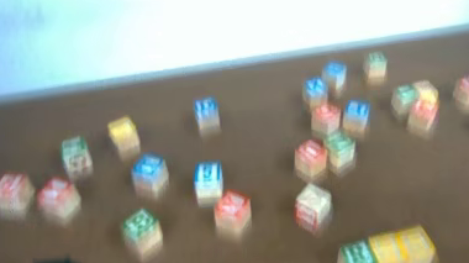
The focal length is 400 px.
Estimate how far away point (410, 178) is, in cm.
51.1
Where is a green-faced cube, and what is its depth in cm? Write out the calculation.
Location: (142, 235)
Endpoints: (128, 217), (158, 250)
Size in pixels = sqrt((158 - 128)^2 + (250 - 217)^2) = 45 px
Physical size ≈ 4.9 cm
Distance = focal length * physical size / size in pixels = 400 * 4.9 / 45 = 43.6 cm
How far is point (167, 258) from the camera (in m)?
0.425
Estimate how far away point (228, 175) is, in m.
0.515
